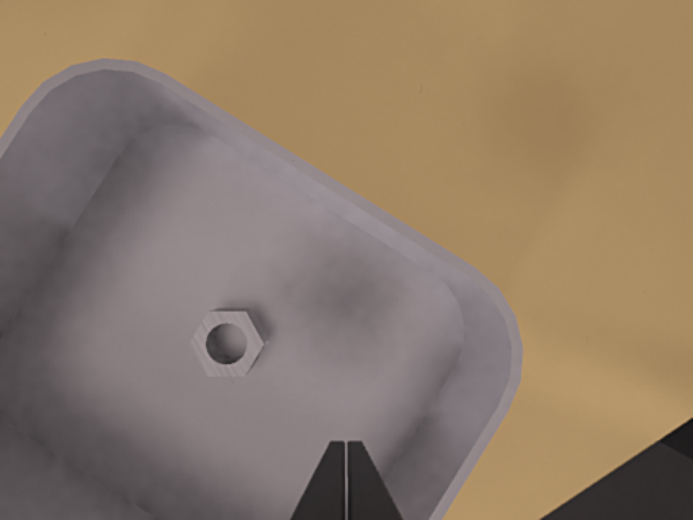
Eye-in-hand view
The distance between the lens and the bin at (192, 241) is 22.2 cm.
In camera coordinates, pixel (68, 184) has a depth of 20.1 cm.
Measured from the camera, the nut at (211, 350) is 21.1 cm away.
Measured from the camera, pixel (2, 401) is 22.0 cm away.
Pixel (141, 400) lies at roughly 22.1 cm from the camera.
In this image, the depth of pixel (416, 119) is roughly 22.8 cm.
